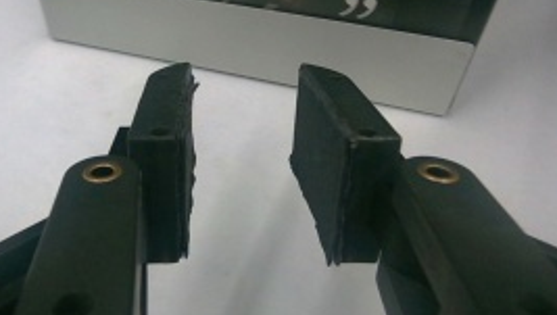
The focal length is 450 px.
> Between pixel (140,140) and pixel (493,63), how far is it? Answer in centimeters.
From pixel (493,63) to pixel (140,140) it is 14.8 centimeters.
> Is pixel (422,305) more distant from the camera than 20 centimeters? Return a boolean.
False
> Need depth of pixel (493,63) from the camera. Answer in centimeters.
Pixel (493,63) is at a depth of 17.7 centimeters.
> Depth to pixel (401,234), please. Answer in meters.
Pixel (401,234) appears at a camera distance of 0.079 meters.
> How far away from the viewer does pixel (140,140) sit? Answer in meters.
Seen from the camera, pixel (140,140) lies at a depth of 0.077 meters.
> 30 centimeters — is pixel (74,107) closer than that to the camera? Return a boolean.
True
